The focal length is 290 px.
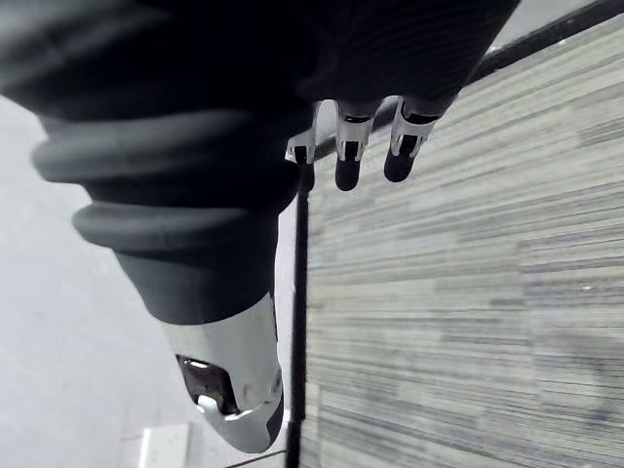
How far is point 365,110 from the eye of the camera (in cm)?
10.2

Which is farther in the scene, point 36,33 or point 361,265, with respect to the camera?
point 361,265

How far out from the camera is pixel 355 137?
0.436 feet

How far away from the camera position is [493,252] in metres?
0.546

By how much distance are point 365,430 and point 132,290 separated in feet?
1.878

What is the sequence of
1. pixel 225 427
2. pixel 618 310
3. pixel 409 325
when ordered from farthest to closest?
pixel 409 325
pixel 618 310
pixel 225 427

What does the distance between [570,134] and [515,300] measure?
11.88 inches

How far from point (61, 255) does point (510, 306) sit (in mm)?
763

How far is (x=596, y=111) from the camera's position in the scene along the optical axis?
482 mm

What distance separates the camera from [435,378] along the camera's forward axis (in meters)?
0.575

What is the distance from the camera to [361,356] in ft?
2.294

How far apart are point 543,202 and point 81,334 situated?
0.811 metres

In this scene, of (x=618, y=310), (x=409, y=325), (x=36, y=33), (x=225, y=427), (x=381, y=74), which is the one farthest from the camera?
(x=409, y=325)

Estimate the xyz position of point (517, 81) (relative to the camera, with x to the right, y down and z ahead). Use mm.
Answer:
(423, -322, 582)

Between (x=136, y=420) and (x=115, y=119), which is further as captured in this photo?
(x=136, y=420)

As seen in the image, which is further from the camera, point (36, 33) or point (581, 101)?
point (581, 101)

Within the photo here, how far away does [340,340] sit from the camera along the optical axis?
74.9cm

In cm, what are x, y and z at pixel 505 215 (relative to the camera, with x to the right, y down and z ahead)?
(37.3, -5.1, 54.5)

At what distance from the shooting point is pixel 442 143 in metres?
0.668

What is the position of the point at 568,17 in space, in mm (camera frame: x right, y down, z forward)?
(451, -385, 484)

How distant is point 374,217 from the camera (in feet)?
2.489

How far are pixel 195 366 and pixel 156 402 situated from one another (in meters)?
0.578

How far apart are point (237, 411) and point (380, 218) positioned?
69.1cm
